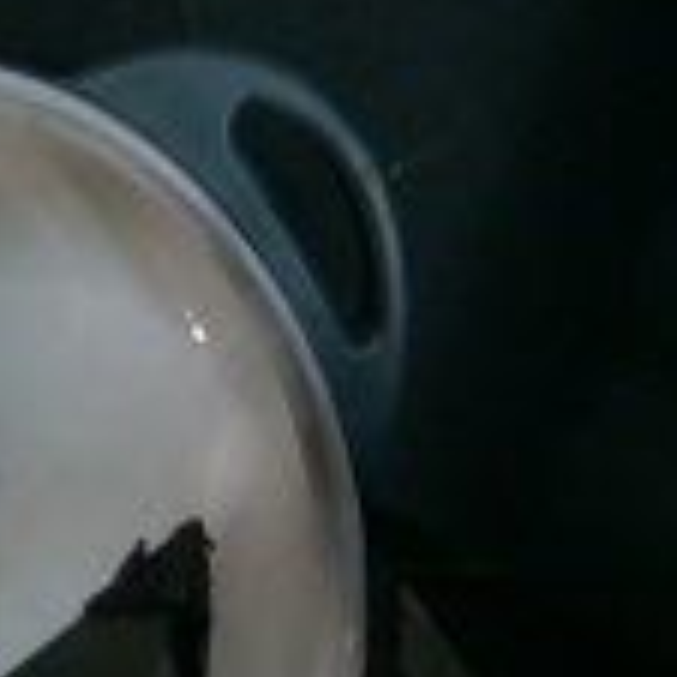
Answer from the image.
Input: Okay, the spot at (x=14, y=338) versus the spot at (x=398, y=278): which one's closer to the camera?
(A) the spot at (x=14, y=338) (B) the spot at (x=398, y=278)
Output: A
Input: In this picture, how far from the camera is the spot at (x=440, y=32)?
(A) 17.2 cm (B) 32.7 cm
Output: A
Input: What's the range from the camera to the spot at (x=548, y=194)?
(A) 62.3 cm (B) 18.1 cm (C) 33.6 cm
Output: B
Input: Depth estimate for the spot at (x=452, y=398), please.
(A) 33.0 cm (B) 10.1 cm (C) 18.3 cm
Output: C
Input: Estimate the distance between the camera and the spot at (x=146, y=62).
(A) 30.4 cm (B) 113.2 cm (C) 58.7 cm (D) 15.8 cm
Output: D
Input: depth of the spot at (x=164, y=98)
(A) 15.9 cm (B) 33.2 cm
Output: A
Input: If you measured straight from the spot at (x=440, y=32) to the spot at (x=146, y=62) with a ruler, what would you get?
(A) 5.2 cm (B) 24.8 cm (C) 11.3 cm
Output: A
